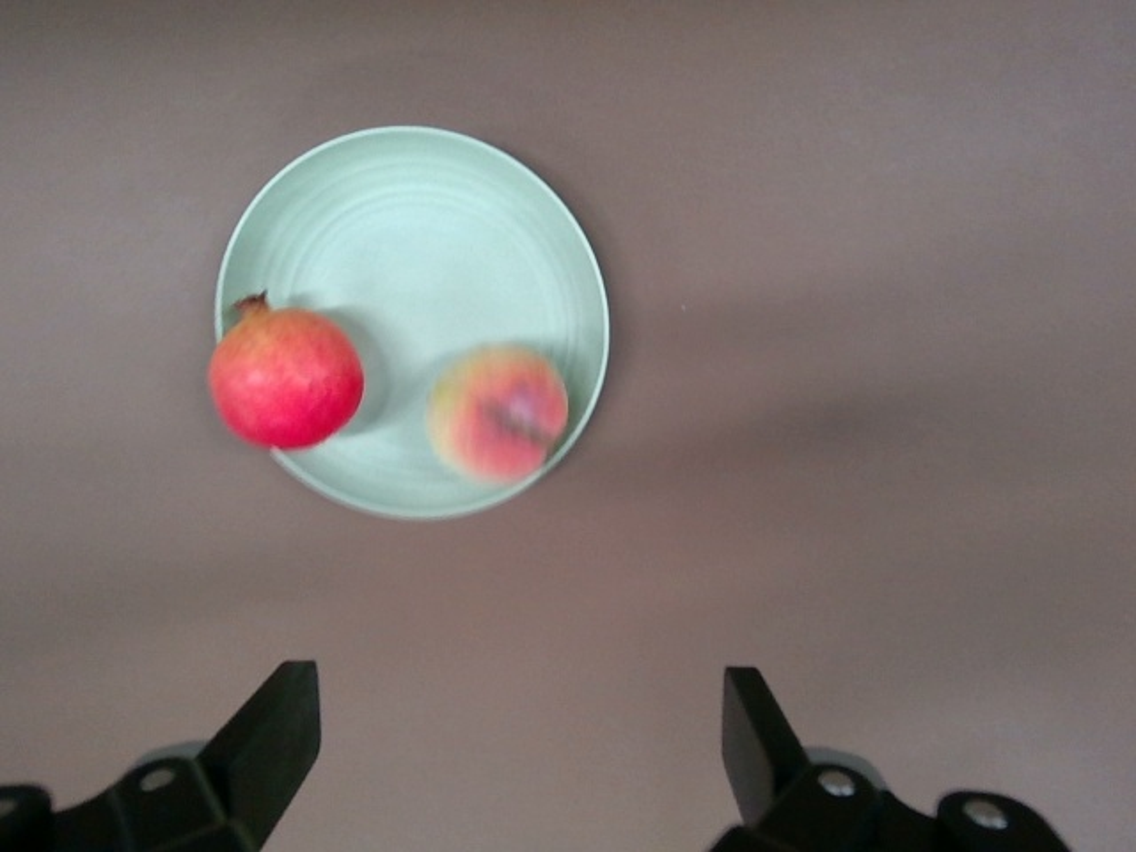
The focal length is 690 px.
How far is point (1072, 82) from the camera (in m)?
0.409
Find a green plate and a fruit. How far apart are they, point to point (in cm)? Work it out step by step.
Green plate: pixel (416, 235), depth ≈ 40.9 cm
Fruit: pixel (286, 371), depth ≈ 35.8 cm
Difference across the image ≈ 10.3 cm
Depth difference = 40.9 - 35.8 = 5.1 cm
Total distance = √(difference across the image² + depth difference²) = √(10.3² + 5.1²) = 11.5 cm
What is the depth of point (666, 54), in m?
0.396
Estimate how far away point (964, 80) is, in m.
0.406
